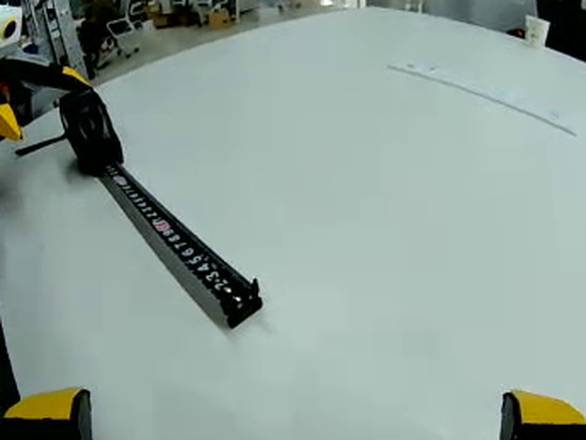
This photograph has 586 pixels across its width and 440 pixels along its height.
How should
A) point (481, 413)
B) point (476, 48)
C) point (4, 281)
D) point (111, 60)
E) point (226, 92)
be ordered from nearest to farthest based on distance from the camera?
point (481, 413), point (4, 281), point (226, 92), point (476, 48), point (111, 60)

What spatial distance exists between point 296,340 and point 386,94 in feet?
1.059

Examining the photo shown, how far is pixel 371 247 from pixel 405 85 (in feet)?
0.916

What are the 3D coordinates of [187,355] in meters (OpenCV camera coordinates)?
(-0.058, 0.075, 0.183)

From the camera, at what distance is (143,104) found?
1.521ft

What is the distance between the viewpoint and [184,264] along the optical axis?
219 mm

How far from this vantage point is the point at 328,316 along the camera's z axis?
7.74 inches

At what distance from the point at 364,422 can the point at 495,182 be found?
0.732 feet

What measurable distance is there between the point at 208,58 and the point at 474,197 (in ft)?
1.682

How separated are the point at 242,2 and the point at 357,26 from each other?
14.647 ft

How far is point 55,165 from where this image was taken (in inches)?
14.39

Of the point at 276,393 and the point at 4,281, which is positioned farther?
the point at 4,281

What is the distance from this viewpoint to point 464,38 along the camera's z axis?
1.982 feet

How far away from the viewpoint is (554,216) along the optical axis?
0.771ft

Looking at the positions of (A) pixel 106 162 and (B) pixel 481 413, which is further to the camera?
(A) pixel 106 162

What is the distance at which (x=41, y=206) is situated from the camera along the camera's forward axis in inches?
11.92

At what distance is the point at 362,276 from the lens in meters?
0.216

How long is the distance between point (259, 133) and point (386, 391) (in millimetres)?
269

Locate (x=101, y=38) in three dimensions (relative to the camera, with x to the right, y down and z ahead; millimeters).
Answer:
(-2447, -2302, 3674)

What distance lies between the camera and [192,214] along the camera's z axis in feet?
0.885

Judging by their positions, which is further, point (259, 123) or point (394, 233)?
point (259, 123)

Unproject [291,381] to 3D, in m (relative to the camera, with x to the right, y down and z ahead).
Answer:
(-0.001, 0.082, 0.170)

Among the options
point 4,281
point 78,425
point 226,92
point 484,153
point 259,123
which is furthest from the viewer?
point 226,92
